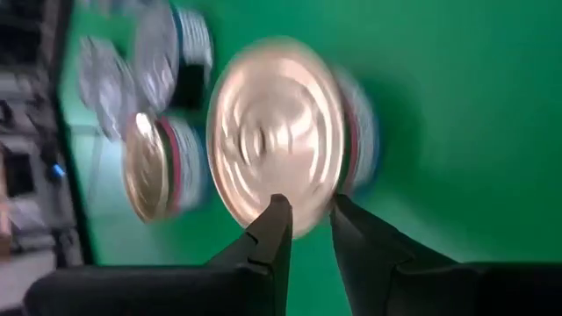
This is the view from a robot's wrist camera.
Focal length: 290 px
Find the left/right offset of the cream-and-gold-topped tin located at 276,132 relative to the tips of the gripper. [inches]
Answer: left: 0.5
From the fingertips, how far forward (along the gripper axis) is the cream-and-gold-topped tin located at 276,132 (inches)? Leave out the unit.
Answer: 0.9
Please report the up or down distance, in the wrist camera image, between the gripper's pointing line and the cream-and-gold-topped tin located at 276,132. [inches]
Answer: up: 1.0
